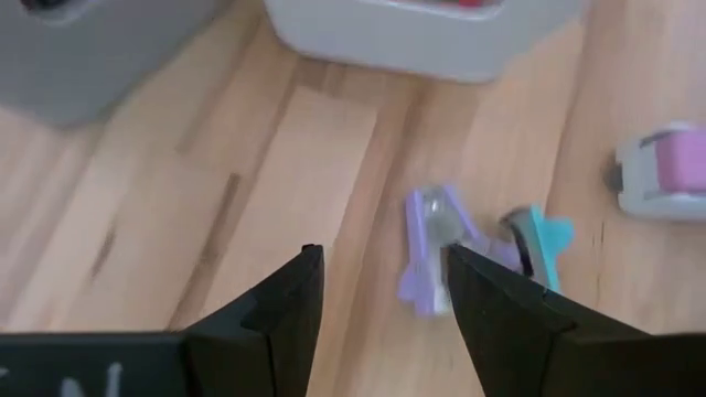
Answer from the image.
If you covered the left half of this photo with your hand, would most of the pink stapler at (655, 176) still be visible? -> Yes
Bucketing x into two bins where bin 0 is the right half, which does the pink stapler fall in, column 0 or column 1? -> Column 0
